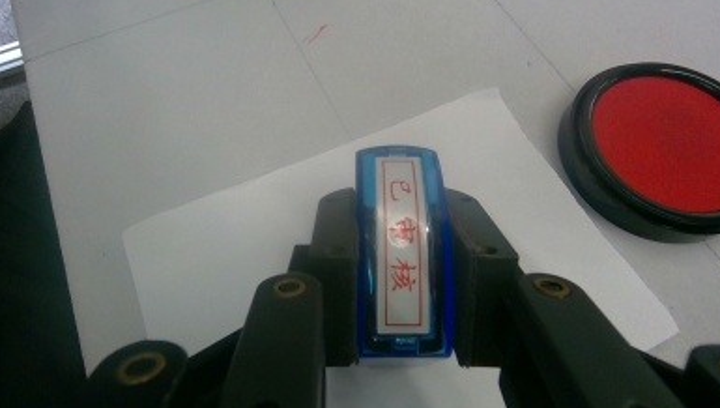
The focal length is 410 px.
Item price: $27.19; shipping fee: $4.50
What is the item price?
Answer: The item price is $27.19.
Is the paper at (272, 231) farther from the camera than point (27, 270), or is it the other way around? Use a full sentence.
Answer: Of the paper at (272, 231) and point (27, 270), the more remote from the camera is point (27, 270).
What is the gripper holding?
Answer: A blue stamp
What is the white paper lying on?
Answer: The white paper is lying on a light-coloured tabletop.
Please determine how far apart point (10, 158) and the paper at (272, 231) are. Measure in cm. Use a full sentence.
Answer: The distance separating point (10, 158) and the paper at (272, 231) is roughly 19.2 centimeters.
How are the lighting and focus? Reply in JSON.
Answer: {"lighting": "dim", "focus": "slightly soft"}
